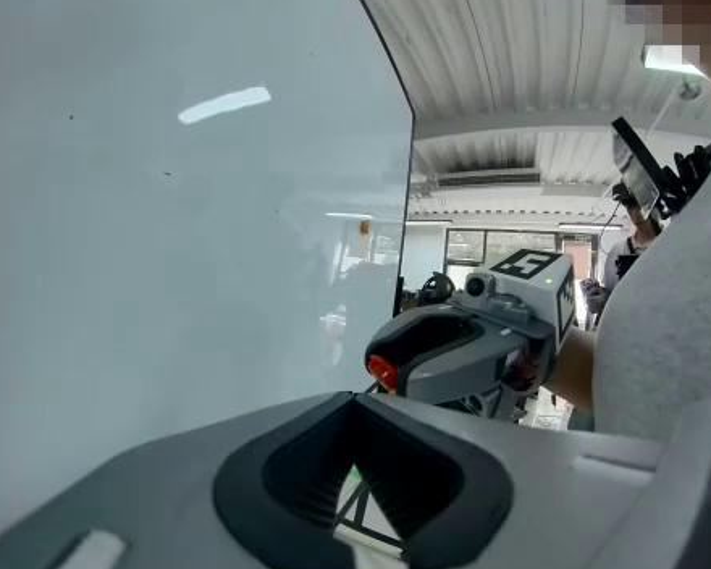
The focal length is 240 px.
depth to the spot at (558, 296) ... 0.16m
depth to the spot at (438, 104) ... 2.06m
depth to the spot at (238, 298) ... 0.23m
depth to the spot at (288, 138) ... 0.26m
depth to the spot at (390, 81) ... 0.53m
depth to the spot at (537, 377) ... 0.16m
